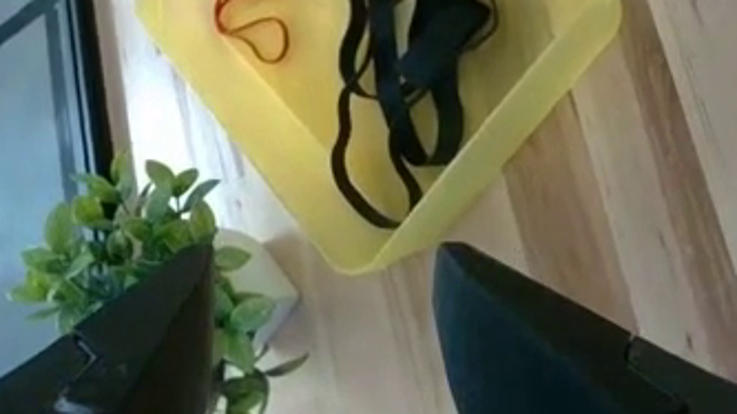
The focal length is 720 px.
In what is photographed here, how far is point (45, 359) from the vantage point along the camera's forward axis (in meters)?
0.07

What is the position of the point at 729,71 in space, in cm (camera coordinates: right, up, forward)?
(15.4, 5.9, 32.7)

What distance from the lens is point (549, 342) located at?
0.08 meters

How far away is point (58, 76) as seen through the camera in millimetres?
2129

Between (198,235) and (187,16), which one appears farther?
(187,16)

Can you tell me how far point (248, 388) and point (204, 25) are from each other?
0.860 feet

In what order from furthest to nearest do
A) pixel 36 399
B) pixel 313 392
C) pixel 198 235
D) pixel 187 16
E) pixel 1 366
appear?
pixel 1 366
pixel 187 16
pixel 313 392
pixel 198 235
pixel 36 399

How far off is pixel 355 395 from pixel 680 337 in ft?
0.60

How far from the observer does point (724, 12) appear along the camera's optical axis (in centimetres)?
32.6

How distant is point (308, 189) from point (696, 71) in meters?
0.22

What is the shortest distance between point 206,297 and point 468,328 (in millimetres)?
34

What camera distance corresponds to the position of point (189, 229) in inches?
14.39

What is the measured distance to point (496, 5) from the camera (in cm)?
38.2

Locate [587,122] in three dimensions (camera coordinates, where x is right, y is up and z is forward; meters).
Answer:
(0.104, 0.041, 0.360)

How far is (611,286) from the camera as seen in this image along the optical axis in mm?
357

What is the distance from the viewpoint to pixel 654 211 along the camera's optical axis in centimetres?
34.5

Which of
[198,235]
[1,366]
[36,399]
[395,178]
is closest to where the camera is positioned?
[36,399]

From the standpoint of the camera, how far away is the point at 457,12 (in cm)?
37.5

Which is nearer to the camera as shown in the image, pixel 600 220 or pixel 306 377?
pixel 600 220

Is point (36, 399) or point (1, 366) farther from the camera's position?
point (1, 366)

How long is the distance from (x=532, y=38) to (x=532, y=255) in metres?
0.11

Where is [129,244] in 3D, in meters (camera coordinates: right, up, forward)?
(-0.122, -0.019, 0.355)

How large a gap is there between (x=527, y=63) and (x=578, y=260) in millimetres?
101
